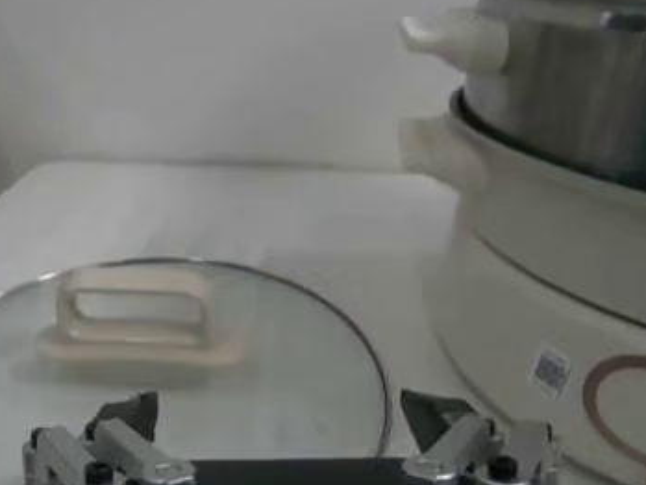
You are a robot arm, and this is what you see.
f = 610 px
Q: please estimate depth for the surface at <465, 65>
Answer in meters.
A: 0.31m.
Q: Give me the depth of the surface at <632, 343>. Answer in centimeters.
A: 27cm.
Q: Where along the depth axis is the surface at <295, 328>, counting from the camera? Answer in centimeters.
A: 41cm.
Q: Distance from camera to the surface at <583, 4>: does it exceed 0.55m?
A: Nope.
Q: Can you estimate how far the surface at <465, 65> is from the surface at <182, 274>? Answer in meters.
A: 0.18m.
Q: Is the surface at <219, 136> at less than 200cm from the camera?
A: Yep.
